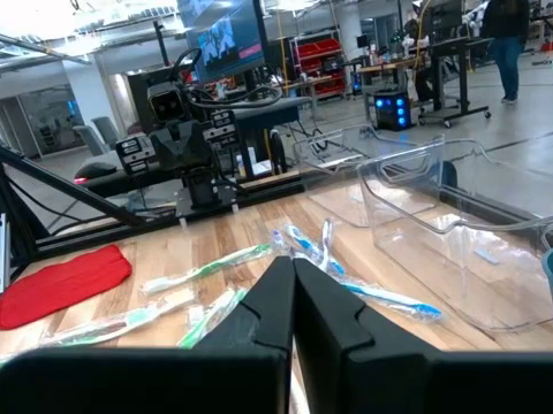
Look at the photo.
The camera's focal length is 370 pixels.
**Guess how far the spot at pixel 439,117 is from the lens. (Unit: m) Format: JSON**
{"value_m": 4.54}

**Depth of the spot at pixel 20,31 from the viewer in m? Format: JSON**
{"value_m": 3.86}

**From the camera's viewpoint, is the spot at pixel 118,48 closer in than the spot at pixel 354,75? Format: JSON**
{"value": true}

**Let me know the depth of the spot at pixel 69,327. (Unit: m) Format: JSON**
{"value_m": 0.45}

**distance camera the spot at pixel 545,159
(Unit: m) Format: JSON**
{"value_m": 3.12}

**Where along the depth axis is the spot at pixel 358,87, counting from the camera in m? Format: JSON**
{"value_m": 4.96}

